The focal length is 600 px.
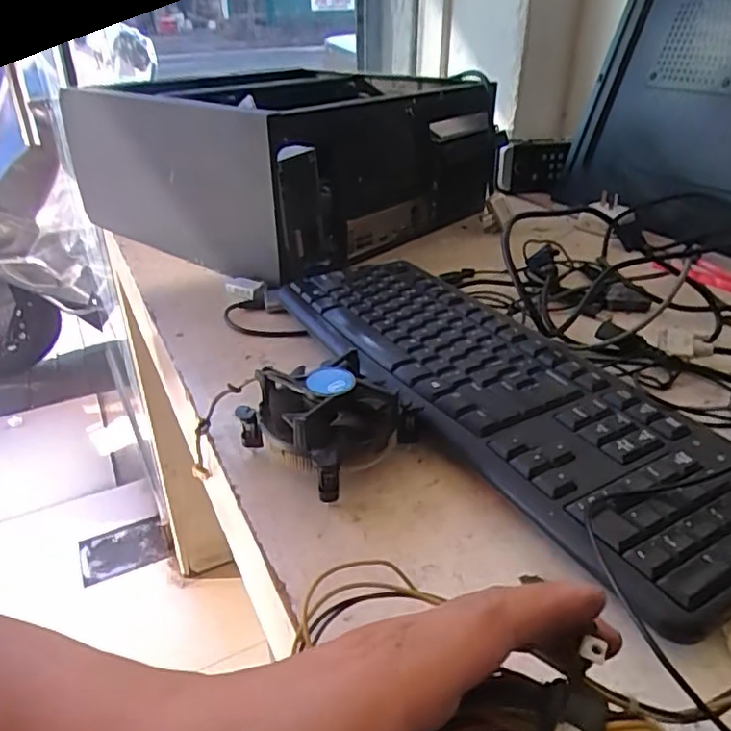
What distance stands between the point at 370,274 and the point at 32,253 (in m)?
1.153

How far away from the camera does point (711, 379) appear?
46.4 cm

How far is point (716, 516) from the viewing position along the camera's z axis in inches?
12.24

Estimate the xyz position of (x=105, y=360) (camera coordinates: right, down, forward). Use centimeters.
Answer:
(-72.3, -1.5, 167.6)

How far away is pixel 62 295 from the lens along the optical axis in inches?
57.95

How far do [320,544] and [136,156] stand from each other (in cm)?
45.5

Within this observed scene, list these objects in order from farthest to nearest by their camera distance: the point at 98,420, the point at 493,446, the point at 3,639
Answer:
the point at 98,420, the point at 493,446, the point at 3,639

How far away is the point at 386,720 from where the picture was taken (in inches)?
6.14

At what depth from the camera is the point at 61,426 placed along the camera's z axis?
1533mm

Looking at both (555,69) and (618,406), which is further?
(555,69)

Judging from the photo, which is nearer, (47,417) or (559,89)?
(559,89)

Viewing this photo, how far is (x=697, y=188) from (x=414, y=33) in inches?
18.89

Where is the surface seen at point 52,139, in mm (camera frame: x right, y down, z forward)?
(-593, -428, 1143)

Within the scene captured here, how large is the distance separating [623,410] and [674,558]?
121mm

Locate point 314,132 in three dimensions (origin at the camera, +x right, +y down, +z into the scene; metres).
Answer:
(-0.050, -0.225, 0.582)

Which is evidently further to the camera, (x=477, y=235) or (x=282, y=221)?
(x=477, y=235)

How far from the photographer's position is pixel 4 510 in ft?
4.508

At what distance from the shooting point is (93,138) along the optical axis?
0.626 metres

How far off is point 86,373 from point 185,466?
2.683 feet

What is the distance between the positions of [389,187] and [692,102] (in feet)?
1.142

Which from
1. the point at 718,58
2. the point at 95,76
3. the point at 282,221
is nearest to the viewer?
the point at 282,221

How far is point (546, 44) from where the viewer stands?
2.742 feet

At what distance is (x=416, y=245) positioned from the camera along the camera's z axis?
716 millimetres
